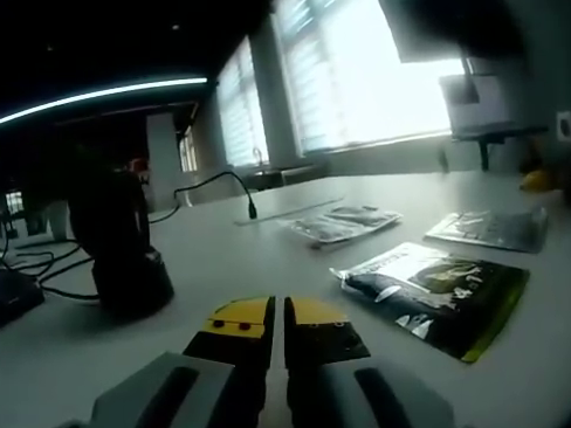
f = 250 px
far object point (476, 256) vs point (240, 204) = point (240, 204)
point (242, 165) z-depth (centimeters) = 360.4
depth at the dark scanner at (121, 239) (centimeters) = 17.9
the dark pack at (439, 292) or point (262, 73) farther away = point (262, 73)
